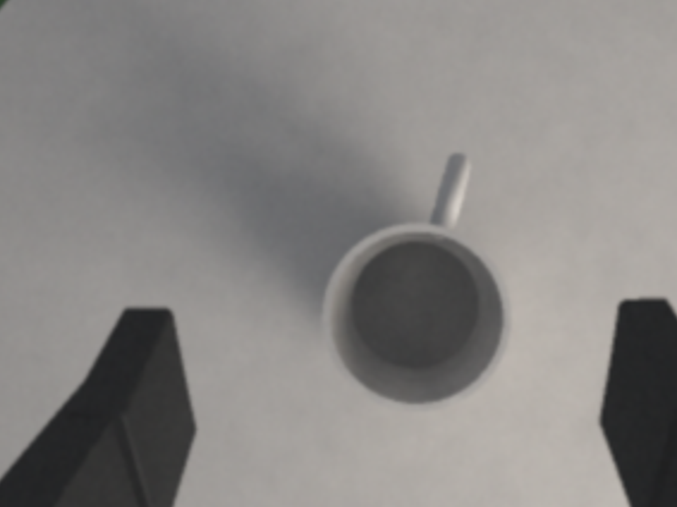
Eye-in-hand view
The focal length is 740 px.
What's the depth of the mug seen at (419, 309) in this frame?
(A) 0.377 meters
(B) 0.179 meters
(A) 0.377 meters
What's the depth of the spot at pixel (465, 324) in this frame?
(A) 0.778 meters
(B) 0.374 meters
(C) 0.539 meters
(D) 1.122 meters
(B) 0.374 meters
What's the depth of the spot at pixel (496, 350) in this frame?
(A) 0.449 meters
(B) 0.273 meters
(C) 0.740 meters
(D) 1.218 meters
(B) 0.273 meters
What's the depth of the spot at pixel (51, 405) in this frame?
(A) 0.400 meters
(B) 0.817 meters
(A) 0.400 meters
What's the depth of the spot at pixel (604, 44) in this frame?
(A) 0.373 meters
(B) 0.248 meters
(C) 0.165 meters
(A) 0.373 meters
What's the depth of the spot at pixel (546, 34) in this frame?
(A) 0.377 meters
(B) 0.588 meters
(A) 0.377 meters
